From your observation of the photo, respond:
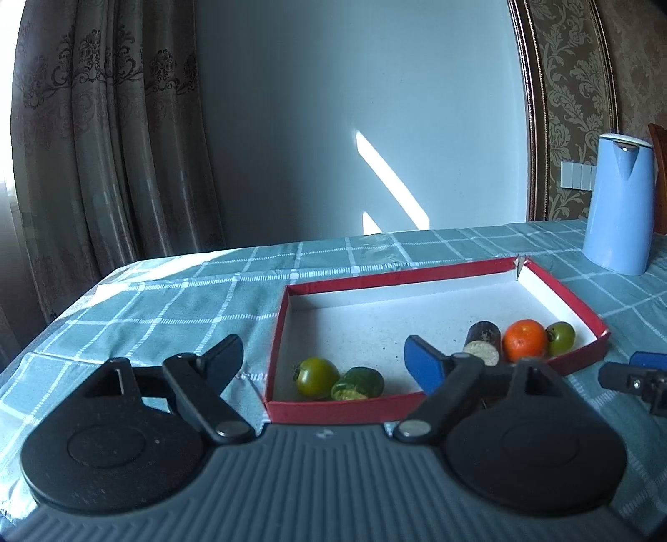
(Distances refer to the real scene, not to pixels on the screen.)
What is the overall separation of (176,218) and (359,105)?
0.796 meters

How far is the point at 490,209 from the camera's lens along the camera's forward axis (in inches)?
38.82

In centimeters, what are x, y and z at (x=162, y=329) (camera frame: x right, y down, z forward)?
(-20.6, 8.3, 35.3)

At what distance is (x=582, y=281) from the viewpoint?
1.121 feet

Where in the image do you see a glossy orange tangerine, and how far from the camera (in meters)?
[524, 346], 0.220 meters

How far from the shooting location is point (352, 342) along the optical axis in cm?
30.2

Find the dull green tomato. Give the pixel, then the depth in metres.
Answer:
(317,376), 0.223 metres

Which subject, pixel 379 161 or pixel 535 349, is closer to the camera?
pixel 535 349

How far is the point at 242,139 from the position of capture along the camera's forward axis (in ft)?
3.708

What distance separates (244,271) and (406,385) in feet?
1.132

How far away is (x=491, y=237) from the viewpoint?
546 mm

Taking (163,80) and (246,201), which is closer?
(163,80)

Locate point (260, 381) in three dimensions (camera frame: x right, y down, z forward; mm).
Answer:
(-57, 106, 263)

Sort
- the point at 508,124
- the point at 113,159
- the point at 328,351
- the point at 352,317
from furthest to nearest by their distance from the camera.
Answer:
the point at 508,124, the point at 113,159, the point at 352,317, the point at 328,351

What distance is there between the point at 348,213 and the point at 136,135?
0.801 metres

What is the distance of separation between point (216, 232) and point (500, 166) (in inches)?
45.34

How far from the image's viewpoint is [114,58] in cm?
64.3

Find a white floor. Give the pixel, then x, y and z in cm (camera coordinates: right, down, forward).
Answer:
[410, 323], at (9.2, 6.3, 31.9)

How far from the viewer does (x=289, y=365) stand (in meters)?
0.275

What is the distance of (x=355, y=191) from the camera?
3.645 feet
